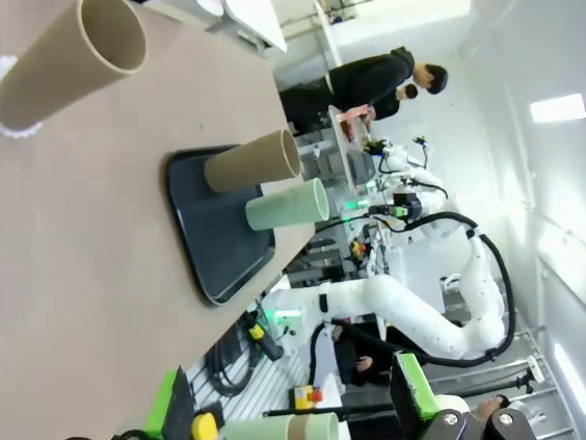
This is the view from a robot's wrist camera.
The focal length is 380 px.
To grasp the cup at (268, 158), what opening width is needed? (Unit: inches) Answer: 2.8 in
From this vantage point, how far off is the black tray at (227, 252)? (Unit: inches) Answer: 27.1 in
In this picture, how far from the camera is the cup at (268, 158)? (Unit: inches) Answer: 23.9 in
